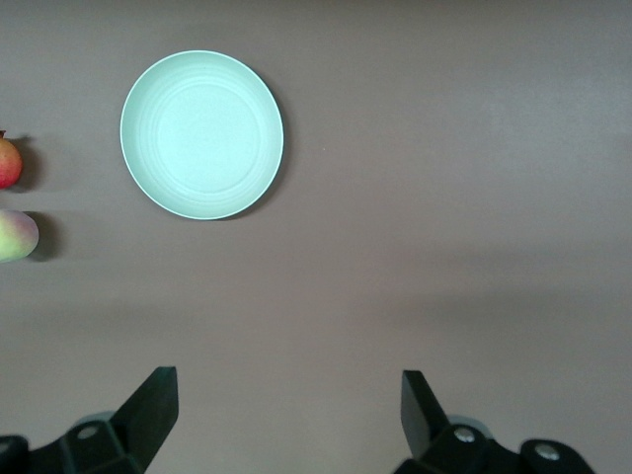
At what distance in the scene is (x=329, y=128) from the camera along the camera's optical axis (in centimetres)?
54.0

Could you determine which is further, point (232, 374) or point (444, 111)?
point (232, 374)

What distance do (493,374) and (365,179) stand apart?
35.8 cm

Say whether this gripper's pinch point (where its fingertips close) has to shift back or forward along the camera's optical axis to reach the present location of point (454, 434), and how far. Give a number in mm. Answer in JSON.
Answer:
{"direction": "back", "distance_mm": 60}

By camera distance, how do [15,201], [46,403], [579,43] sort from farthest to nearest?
[46,403] > [15,201] > [579,43]

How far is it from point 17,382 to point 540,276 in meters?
0.839

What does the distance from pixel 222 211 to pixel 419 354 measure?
364 mm

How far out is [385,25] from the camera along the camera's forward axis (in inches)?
20.33

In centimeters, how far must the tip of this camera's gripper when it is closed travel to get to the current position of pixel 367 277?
41.5

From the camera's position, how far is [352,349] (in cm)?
58.7

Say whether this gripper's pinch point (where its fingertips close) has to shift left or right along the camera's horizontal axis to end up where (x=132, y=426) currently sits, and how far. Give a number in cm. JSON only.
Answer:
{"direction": "left", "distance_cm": 4.5}

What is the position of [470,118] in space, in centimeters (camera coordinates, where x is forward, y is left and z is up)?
(53.1, -21.2, 16.8)

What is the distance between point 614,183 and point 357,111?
379 mm

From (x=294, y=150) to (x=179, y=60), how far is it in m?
0.195

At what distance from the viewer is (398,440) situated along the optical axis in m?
0.607

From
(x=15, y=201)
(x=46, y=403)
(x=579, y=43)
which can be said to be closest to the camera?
(x=579, y=43)

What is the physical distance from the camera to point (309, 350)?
590 millimetres

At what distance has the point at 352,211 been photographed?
1.825ft

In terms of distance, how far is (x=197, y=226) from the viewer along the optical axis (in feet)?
1.861

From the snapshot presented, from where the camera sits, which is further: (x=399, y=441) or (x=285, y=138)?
(x=399, y=441)

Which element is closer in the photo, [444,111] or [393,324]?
[444,111]

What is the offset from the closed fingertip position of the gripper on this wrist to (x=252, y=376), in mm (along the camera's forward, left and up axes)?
(436, 94, -158)

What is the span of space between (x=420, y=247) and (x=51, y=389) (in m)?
0.631

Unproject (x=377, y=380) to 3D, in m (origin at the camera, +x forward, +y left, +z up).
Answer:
(0.593, -0.092, -0.221)

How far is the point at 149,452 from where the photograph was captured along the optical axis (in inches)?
4.96

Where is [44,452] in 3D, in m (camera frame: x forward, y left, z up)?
(0.105, 0.075, -0.059)

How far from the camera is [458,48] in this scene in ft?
1.700
